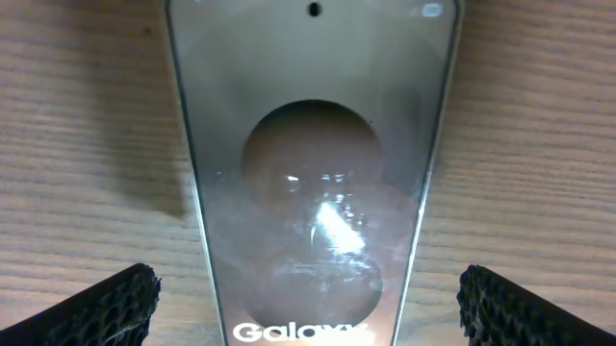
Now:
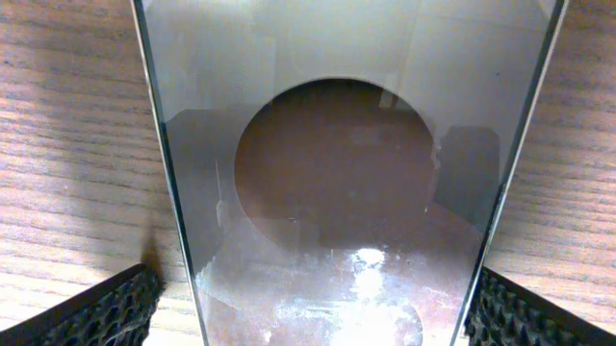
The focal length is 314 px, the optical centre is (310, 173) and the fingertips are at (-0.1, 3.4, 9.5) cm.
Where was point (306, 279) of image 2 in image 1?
[294, 244]
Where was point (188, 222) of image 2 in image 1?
[206, 205]
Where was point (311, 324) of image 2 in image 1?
[298, 278]
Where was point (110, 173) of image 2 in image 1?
[144, 172]
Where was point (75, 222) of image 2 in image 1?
[114, 210]
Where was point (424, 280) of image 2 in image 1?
[380, 239]
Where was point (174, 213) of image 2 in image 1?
[195, 198]
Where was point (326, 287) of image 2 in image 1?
[310, 249]
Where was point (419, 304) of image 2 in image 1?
[378, 258]
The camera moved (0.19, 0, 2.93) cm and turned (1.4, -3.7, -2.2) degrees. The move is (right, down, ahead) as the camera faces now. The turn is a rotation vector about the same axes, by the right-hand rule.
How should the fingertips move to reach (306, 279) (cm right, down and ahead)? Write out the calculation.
In image 1: (294, 244)
Lens distortion: small
With the camera's turn undone = (294, 244) rotated by (-1.4, 3.7, 2.2) degrees = (311, 252)
Parallax in y = 252 − 279 = -27 px
Pixels from centre = 252 − 173 = 79 px
Depth = (focal length × move down − pixels from centre × move ahead) / parallax = (314 × 0 − 79 × 2.93) / (-27) = (0 − 231.47) / (-27) = -231.47 / (-27) = 8.6 cm
Right of the camera = (x − centre x) × depth / focal length = (306 − 310) × 8.6 / 314 = -0.1 cm
Down from the camera = (y − centre y) × depth / focal length = (279 − 173) × 8.6 / 314 = 2.9 cm
From the fingertips = (right, down, depth) − fingertips = (-0.1, 2.9, 8.6) − (-0.1, 3.4, 9.5) = (0.0, -0.5, -0.9) cm
Between the fingers? yes
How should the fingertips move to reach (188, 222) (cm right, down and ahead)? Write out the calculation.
In image 1: (206, 205)
Lens distortion: small
With the camera's turn undone = (206, 205) rotated by (-1.4, 3.7, 2.2) degrees = (227, 209)
Parallax in x = 227 − 188 = 39 px
Pixels from centre = 227 − 310 = -83 px
Depth = (focal length × move right − pixels from centre × move ahead) / parallax = (314 × 0.19 − (-83) × 2.93) / 39 = (59.66 − (-243.19)) / 39 = 302.85 / 39 = 7.8 cm
Right of the camera = (x − centre x) × depth / focal length = (188 − 310) × 7.8 / 314 = -3.0 cm
Down from the camera = (y − centre y) × depth / focal length = (222 − 173) × 7.8 / 314 = 1.2 cm
From the fingertips = (right, down, depth) − fingertips = (-3.0, 1.2, 7.8) − (-0.1, 3.4, 9.5) = (-2.9, -2.2, -1.7) cm
Between the fingers? no
